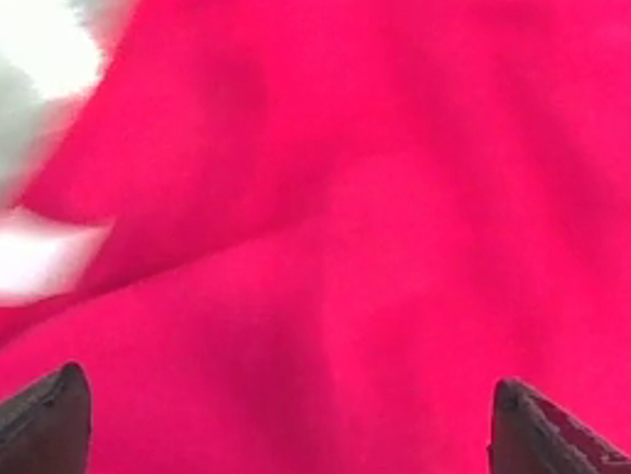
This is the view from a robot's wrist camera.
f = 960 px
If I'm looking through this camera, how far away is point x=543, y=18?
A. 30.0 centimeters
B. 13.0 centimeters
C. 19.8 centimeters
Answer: A
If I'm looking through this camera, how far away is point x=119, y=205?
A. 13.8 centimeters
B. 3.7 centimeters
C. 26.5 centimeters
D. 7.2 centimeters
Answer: C
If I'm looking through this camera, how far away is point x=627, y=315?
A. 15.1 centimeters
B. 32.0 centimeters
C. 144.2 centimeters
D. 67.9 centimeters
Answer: B
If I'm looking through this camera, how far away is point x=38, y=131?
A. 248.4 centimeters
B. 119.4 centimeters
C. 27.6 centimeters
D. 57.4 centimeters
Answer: C
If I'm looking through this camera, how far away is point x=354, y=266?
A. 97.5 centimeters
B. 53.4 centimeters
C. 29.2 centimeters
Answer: C
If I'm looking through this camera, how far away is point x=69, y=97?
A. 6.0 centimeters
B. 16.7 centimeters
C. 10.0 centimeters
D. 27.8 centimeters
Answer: D
